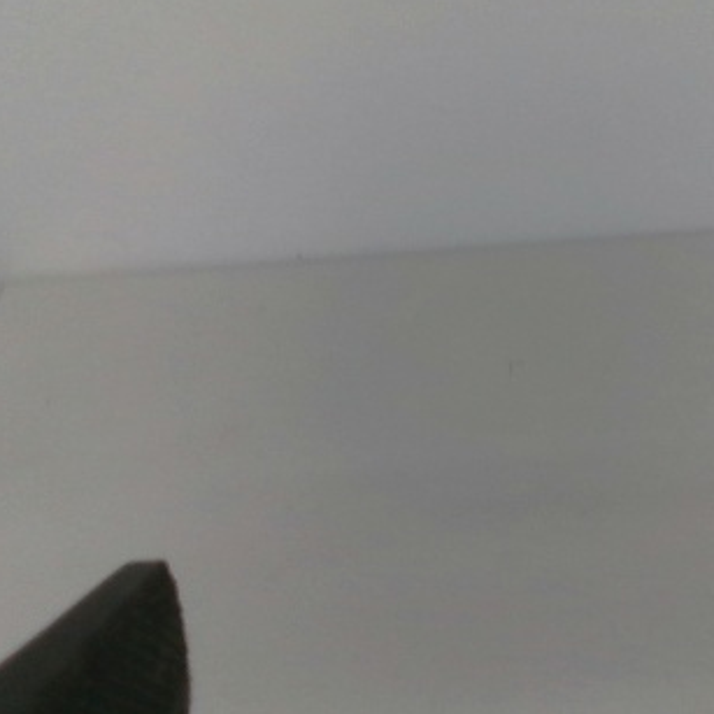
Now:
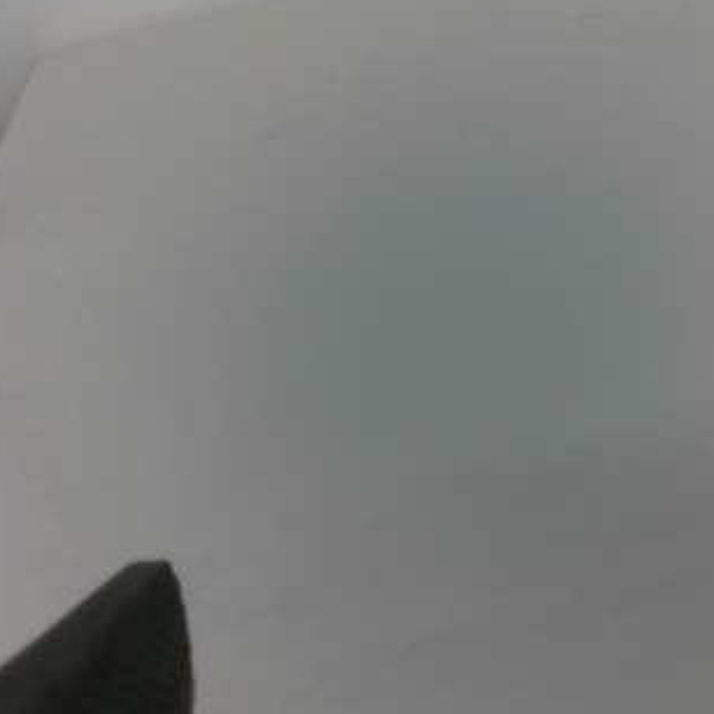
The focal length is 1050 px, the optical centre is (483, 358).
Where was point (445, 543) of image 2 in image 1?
out of view
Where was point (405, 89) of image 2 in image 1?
[352, 414]
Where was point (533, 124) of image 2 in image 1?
[460, 486]
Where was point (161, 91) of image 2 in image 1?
[125, 357]
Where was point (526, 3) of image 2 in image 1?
[468, 336]
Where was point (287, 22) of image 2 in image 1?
[250, 299]
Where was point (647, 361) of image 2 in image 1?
out of view
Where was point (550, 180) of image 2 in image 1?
[468, 557]
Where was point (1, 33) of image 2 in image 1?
out of view
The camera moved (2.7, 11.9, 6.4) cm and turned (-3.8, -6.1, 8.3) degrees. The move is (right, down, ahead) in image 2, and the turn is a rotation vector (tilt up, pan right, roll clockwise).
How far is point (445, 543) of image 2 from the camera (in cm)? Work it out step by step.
In image 1: out of view, so can't triangulate
Depth ≈ 28.0 cm
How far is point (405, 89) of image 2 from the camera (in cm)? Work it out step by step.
In image 1: (352, 414)
Lens distortion: small
Without the rotation = (352, 414) rotated by (3.8, 6.1, -8.3) degrees = (469, 354)
Shift in y = 354 - 89 = 265 px
Pixels from centre = 354 - 358 = -4 px
Depth = (focal length · move down - pixels from centre · move ahead) / shift = (1050 · 11.9 - (-4) · 6.4) / 265 = (12495 - (-25.6)) / 265 = 12520.6 / 265 = 47.2 cm
